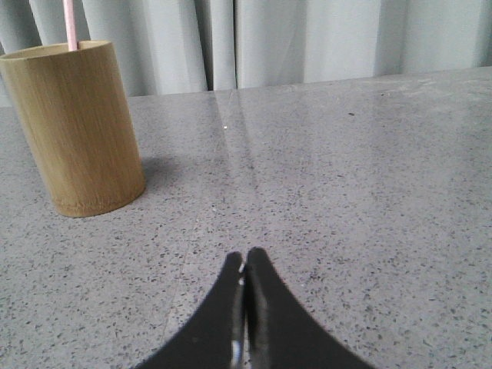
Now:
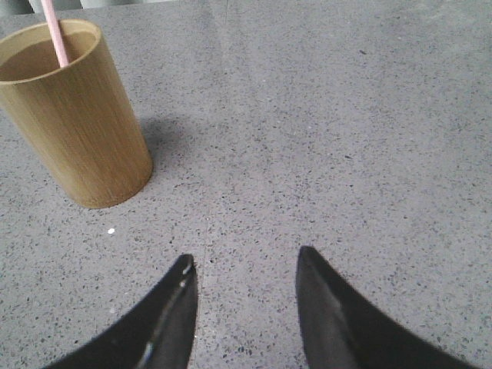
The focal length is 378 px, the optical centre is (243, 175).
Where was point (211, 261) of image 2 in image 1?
[194, 253]
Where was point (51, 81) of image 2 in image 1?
[59, 60]
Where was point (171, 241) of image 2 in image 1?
[153, 238]
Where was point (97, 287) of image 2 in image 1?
[65, 276]
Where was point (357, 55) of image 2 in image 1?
[347, 116]
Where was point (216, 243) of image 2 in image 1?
[201, 239]
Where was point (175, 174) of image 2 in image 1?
[166, 191]
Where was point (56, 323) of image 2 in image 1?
[11, 306]
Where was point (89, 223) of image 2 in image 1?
[71, 227]
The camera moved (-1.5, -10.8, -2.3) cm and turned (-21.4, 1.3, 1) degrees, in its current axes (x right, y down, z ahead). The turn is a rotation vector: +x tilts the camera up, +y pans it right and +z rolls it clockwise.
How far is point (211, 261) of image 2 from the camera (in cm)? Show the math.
Same point in image 1: (194, 253)
Lens distortion: small
Without the rotation = (194, 253) rotated by (21.4, -1.3, -1) degrees = (186, 111)
Parallax in y = 111 − 261 = -150 px
Pixels from centre = 111 − 175 = -64 px
Depth = (focal length × move down − pixels from centre × move ahead) / parallax = (378 × (-10.8) − (-64) × (-2.3)) / (-150) = (-4082.4 − 147.2) / (-150) = -4229.6 / (-150) = 28.2 cm
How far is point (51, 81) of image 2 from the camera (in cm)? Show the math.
Same point in image 1: (59, 60)
Lens distortion: small
Without the rotation = (59, 60) rotated by (21.4, -1.3, -1) degrees = (2, -122)
Parallax in y = -122 − 81 = -203 px
Pixels from centre = -122 − 175 = -297 px
Depth = (focal length × move down − pixels from centre × move ahead) / parallax = (378 × (-10.8) − (-297) × (-2.3)) / (-203) = (-4082.4 − 683.1) / (-203) = -4765.5 / (-203) = 23.5 cm
